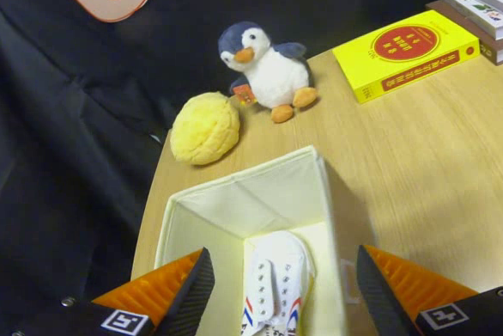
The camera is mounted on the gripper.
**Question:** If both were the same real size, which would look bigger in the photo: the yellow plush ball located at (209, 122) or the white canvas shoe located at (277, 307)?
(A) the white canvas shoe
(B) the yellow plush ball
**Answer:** (A)

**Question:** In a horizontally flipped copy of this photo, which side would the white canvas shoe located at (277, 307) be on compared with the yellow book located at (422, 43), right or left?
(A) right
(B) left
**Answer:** (A)

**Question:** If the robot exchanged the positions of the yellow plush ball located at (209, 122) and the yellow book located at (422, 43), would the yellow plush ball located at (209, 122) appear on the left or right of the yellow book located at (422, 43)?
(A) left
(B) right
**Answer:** (B)

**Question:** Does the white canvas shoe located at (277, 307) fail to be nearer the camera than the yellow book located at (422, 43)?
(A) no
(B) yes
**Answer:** (A)

